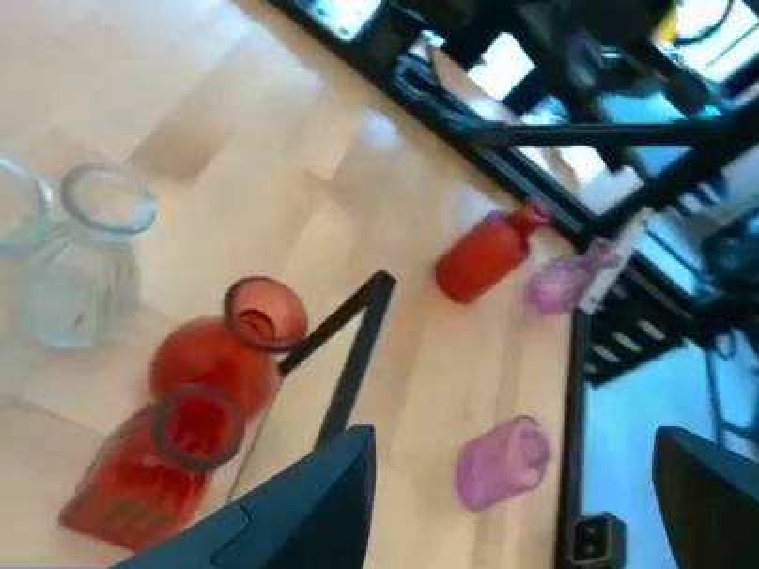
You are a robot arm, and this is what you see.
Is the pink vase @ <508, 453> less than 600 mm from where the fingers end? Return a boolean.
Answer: true
